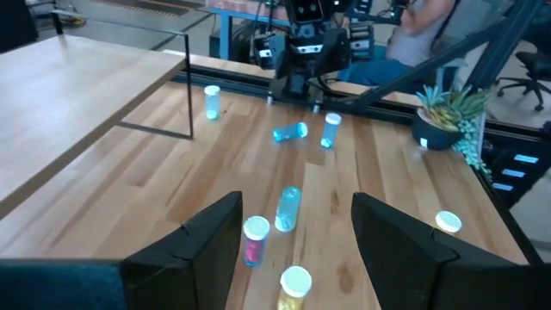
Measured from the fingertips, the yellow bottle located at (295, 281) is 168 mm away.
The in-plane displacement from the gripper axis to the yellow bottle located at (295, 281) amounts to 6 mm right and 134 mm down.
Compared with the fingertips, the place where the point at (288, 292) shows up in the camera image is lower.
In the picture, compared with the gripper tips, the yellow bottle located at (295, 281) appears lower.
